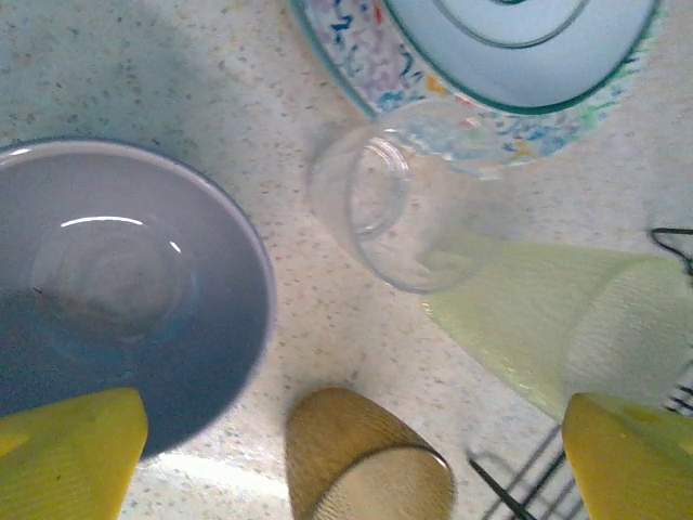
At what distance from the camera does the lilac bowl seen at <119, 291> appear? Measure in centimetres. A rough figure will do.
20 centimetres.
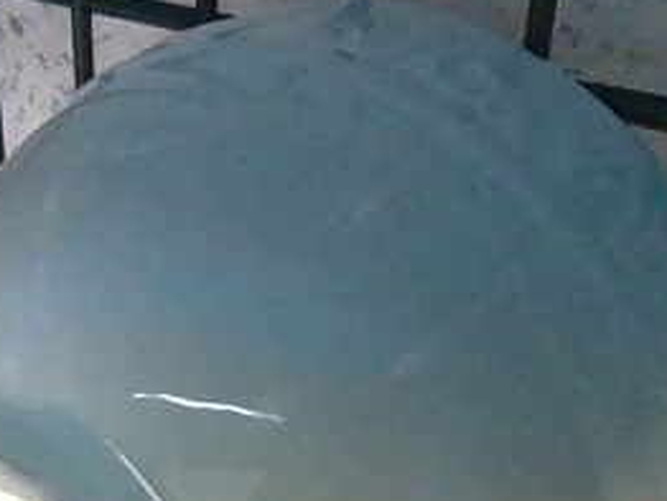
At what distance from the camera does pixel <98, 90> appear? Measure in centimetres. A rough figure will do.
11 centimetres.
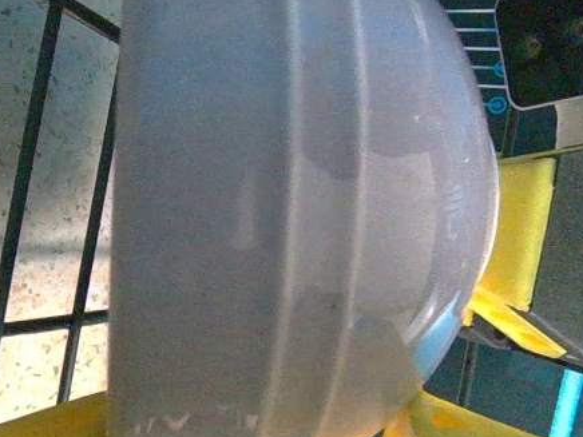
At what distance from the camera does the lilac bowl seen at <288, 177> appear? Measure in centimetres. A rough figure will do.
6 centimetres.
